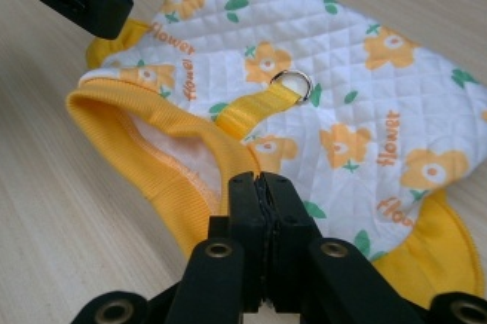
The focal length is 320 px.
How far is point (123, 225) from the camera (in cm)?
17.9
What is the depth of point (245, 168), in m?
0.137
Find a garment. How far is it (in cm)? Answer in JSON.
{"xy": [398, 125], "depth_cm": 15.4}
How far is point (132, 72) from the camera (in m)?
0.178
